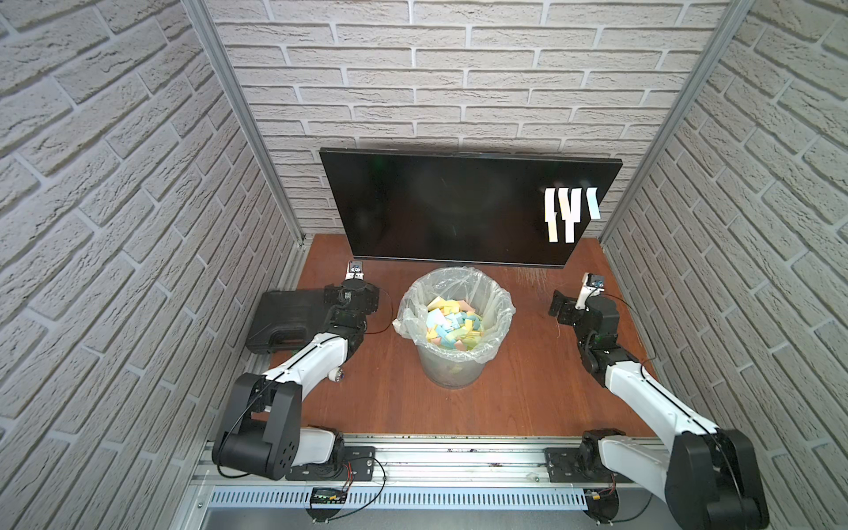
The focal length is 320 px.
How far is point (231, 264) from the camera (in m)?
0.855
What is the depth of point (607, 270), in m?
1.135
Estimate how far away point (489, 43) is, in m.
0.767
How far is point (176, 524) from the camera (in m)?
0.688
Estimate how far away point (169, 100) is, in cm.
65.0
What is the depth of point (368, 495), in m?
0.719
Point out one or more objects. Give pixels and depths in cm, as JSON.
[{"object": "black plastic case", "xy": [282, 316], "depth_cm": 93.2}]
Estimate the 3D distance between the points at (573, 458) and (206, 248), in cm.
100.2
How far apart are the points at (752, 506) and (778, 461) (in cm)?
36.0
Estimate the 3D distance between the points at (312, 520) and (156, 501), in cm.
30.8
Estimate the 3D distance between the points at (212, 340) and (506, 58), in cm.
101.1
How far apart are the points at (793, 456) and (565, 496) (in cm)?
43.2
